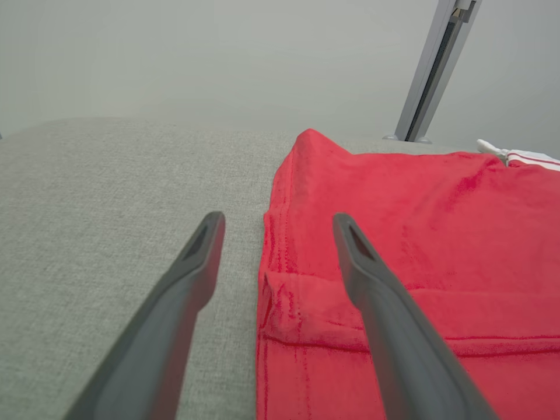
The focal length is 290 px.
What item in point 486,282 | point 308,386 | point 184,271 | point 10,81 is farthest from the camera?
point 10,81

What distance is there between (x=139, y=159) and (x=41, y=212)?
3.64 inches

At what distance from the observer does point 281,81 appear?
577 mm

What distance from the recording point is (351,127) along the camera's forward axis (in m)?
0.627

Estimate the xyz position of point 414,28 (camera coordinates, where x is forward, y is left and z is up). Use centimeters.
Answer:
(49.0, -24.2, 32.8)

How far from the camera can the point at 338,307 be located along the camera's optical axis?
145 millimetres

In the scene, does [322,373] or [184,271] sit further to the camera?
[322,373]

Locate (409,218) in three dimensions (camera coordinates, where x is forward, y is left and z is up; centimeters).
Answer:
(21.3, -9.8, -0.6)

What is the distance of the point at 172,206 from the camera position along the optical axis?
0.220 metres

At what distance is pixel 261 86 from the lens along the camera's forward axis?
587mm

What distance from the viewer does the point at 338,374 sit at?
0.131 m

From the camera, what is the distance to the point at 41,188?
0.236 m

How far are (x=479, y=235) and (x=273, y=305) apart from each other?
0.539 feet

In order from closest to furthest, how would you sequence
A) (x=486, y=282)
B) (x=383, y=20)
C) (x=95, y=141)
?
(x=486, y=282), (x=95, y=141), (x=383, y=20)

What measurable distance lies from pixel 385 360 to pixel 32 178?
30.7cm

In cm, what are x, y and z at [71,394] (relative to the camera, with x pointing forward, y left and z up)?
(12.5, 9.1, -8.0)

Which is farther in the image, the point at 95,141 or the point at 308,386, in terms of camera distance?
the point at 95,141

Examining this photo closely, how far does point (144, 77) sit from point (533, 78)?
0.791 meters

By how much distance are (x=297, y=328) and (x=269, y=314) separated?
0.015 metres

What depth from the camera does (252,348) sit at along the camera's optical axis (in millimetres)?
142

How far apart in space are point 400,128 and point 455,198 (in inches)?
17.38

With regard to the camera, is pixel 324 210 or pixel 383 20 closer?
pixel 324 210

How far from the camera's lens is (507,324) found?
14.3cm
